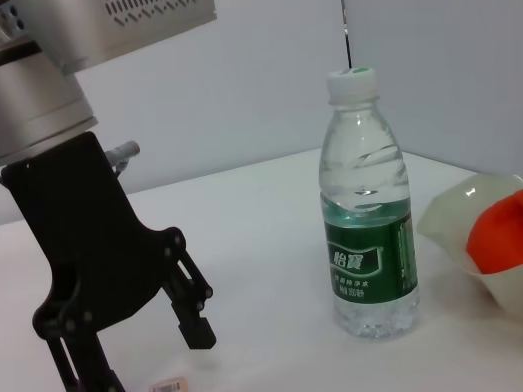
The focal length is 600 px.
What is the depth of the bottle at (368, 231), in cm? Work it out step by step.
Actual size ≈ 18.2 cm
Opposite edges: (353, 69), (378, 338)
Size in the image = √((378 − 353)² + (338 − 69)²) = 270 px
Distance = focal length × actual size ÷ size in the image = 600 × 18.2 ÷ 270 = 40.4 cm
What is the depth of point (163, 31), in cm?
28.5
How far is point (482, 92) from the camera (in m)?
0.696
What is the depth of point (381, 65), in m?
0.874
